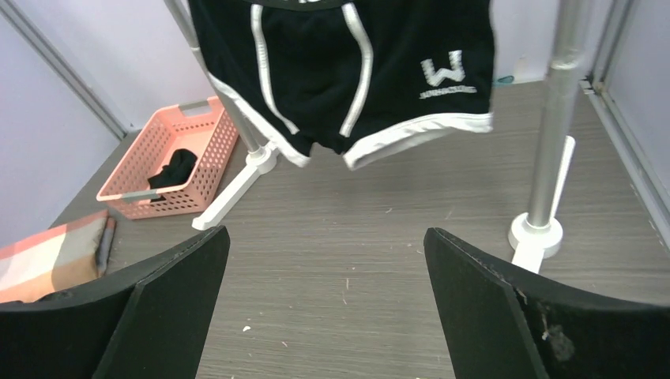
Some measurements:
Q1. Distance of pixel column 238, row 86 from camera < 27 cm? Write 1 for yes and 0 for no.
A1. 0

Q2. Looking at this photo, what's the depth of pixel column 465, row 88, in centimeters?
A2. It's about 31.3 cm away.

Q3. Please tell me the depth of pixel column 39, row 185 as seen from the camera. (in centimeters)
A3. Pixel column 39, row 185 sits about 80.5 cm away.

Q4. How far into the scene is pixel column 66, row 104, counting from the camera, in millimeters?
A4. It's about 872 mm away.

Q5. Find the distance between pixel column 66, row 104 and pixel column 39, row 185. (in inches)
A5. My estimate is 8.7 in.

